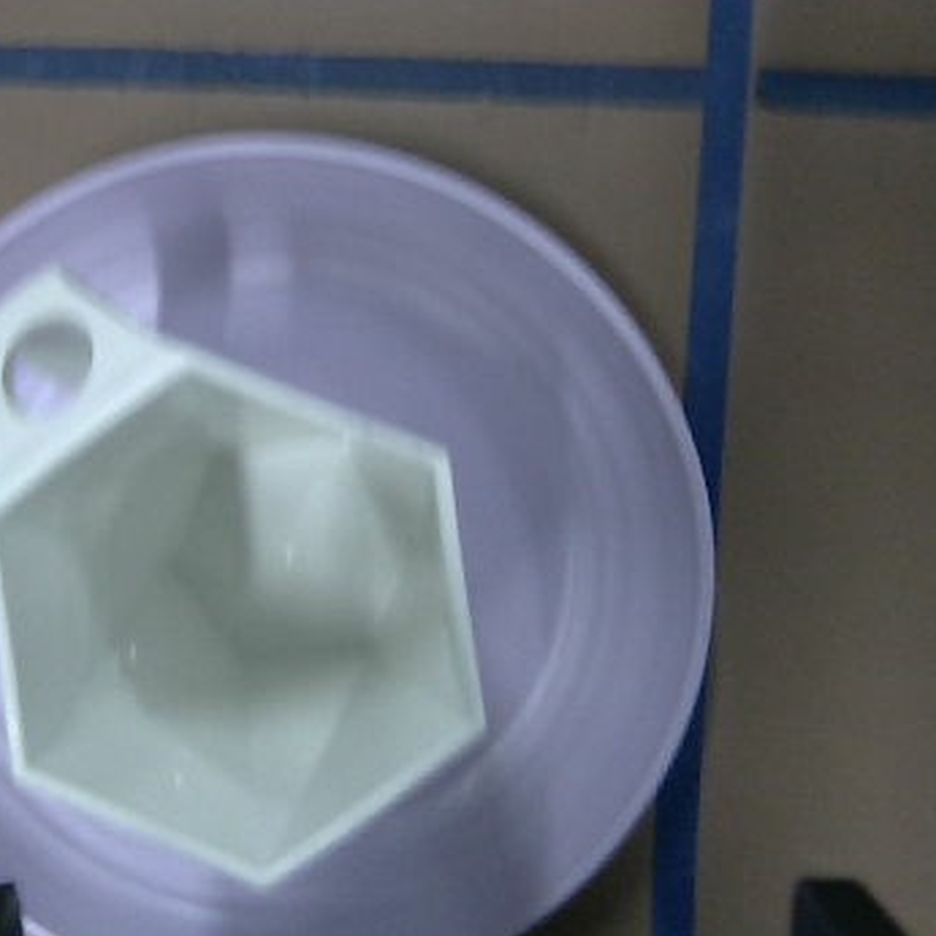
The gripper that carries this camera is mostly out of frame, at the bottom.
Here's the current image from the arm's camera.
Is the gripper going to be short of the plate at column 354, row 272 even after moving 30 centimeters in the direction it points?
No
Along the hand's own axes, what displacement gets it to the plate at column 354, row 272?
0.4 centimeters to the left, 8.4 centimeters up, 14.2 centimeters forward
